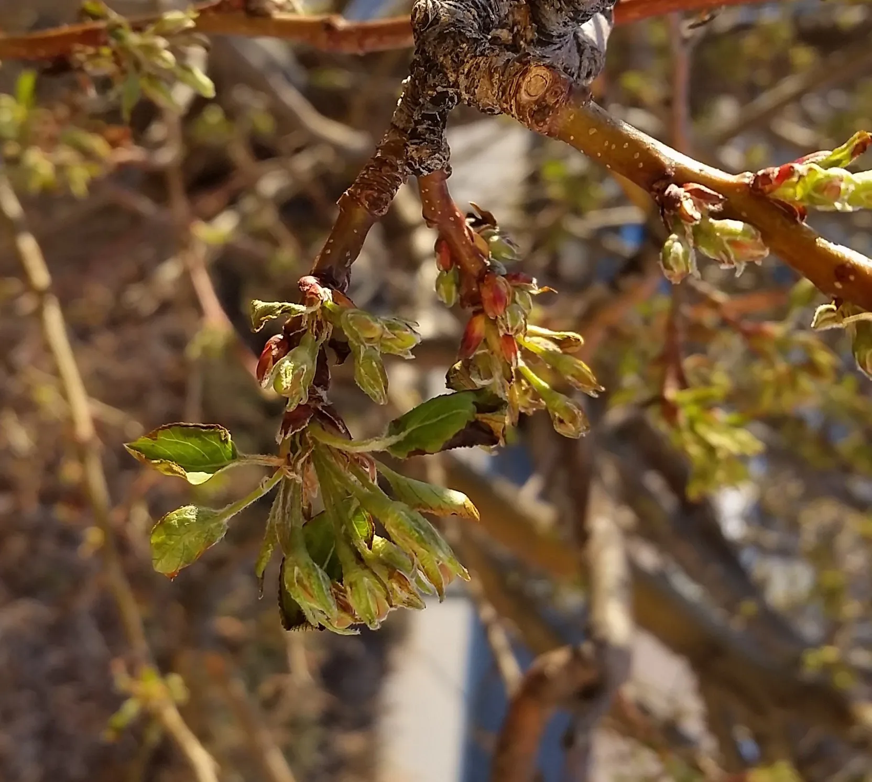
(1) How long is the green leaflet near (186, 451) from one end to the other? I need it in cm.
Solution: 1.9 cm
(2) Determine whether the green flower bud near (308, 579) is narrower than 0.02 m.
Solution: yes
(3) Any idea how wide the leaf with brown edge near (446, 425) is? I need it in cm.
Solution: 0.9 cm
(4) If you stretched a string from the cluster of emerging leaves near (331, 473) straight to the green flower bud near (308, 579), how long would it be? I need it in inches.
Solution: 0.7 in
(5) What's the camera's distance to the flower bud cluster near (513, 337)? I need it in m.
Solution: 0.235 m
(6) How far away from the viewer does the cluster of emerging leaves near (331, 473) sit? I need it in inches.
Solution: 8.7 in
